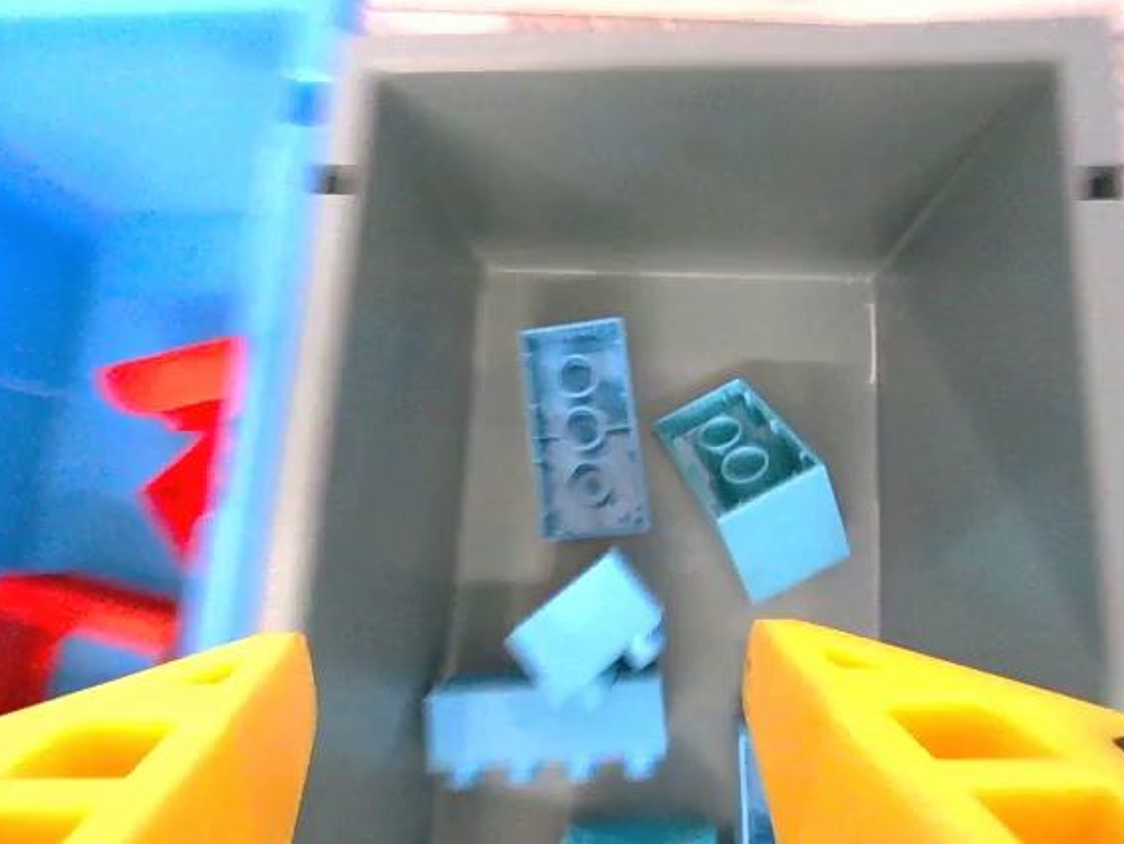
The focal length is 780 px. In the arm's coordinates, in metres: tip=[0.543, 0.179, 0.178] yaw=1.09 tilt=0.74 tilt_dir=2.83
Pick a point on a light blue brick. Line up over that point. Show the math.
Light blue brick: pixel (602, 620)
Going straight down, the gripper lands at: (585, 630)
Offset right in the picture ≈ 0.004 m
Offset up in the picture ≈ 0.002 m
Picture right, in the arm's axes = (cos(yaw), sin(yaw)) = (cos(1.09), sin(1.09)) = (0.462, 0.887)
Picture up, in the arm's axes = (-sin(yaw), cos(yaw)) = (-0.887, 0.462)
Move = offset right × picture right + offset up × picture up = 0.004 × (0.462, 0.887) + 0.002 × (-0.887, 0.462) = (0.000, 0.004) m
Target = tip + move = (0.543, 0.179) + (0.000, 0.004) = (0.543, 0.183) m
Length of the move = √(0.000² + 0.004²) = 0.004 m
Lined up to begin with (within 0.02 m)? 0.004 < 0.02, so yes
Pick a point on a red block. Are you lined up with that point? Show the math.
Red block: pixel (24, 614)
Going straight down, the gripper lands at: (585, 630)
Offset right in the picture ≈ -0.172 m
Offset up in the picture ≈ 0.004 m
Picture right, in the arm's axes = (cos(yaw), sin(yaw)) = (cos(1.09), sin(1.09)) = (0.462, 0.887)
Picture up, in the arm's axes = (-sin(yaw), cos(yaw)) = (-0.887, 0.462)
Move = offset right × picture right + offset up × picture up = -0.172 × (0.462, 0.887) + 0.004 × (-0.887, 0.462) = (-0.083, -0.151) m
Target = tip + move = (0.543, 0.179) + (-0.083, -0.151) = (0.460, 0.028) m
Length of the move = √((-0.083)² + (-0.151)²) = 0.172 m
Lined up (within 0.02 m)? 0.172 ≥ 0.02, so no
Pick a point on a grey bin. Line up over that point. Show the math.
Grey bin: pixel (862, 219)
Going straight down, the gripper lands at: (585, 630)
Offset right in the picture ≈ 0.078 m
Offset up in the picture ≈ 0.104 m
Picture right, in the arm's axes = (cos(yaw), sin(yaw)) = (cos(1.09), sin(1.09)) = (0.462, 0.887)
Picture up, in the arm's axes = (-sin(yaw), cos(yaw)) = (-0.887, 0.462)
Move = offset right × picture right + offset up × picture up = 0.078 × (0.462, 0.887) + 0.104 × (-0.887, 0.462) = (-0.056, 0.117) m
Target = tip + move = (0.543, 0.179) + (-0.056, 0.117) = (0.487, 0.296) m
Length of the move = √((-0.056)² + 0.117²) = 0.130 m
Lined up to begin with (within 0.02 m)? 0.130 ≥ 0.02, so no
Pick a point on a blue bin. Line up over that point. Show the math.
Blue bin: pixel (104, 138)
Going straight down, the gripper lands at: (585, 630)
Offset right in the picture ≈ -0.145 m
Offset up in the picture ≈ 0.146 m
Picture right, in the arm's axes = (cos(yaw), sin(yaw)) = (cos(1.09), sin(1.09)) = (0.462, 0.887)
Picture up, in the arm's axes = (-sin(yaw), cos(yaw)) = (-0.887, 0.462)
Move = offset right × picture right + offset up × picture up = -0.145 × (0.462, 0.887) + 0.146 × (-0.887, 0.462) = (-0.196, -0.061) m
Target = tip + move = (0.543, 0.179) + (-0.196, -0.061) = (0.347, 0.118) m
Length of the move = √((-0.196)² + (-0.061)²) = 0.205 m
Lined up to begin with (within 0.02 m)? 0.205 ≥ 0.02, so no
